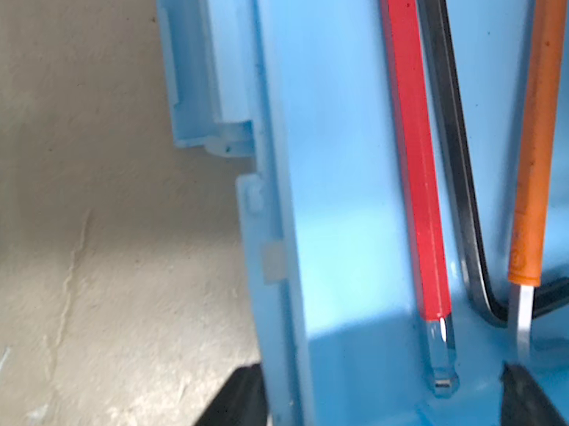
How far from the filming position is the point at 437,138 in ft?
0.520

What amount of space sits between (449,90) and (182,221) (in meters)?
0.092

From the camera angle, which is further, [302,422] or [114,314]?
[114,314]

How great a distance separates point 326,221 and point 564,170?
0.090 meters

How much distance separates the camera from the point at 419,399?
0.177 metres

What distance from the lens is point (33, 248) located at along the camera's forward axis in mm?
158

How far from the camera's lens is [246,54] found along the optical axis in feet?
0.287

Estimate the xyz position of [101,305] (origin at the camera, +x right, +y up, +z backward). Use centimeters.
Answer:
(-5.1, -2.3, -16.4)

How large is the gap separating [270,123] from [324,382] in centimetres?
10.7

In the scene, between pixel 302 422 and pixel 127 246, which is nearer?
pixel 302 422

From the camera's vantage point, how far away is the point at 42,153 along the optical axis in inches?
6.02

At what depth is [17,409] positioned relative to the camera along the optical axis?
16.6 cm

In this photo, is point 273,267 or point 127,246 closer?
point 273,267

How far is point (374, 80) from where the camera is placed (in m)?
0.153

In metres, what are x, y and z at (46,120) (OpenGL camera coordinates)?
(-0.065, 0.026, -0.151)

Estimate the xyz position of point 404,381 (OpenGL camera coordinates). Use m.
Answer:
(0.041, -0.052, -0.175)

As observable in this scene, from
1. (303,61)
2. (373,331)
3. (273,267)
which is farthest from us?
(373,331)

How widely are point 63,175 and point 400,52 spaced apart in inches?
4.06

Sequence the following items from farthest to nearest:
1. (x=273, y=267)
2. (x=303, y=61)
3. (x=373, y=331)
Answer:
(x=373, y=331) > (x=303, y=61) > (x=273, y=267)

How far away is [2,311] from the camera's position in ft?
0.526

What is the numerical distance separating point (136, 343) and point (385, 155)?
91mm

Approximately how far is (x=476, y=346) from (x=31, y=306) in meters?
0.138

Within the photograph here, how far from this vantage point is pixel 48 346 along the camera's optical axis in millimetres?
164
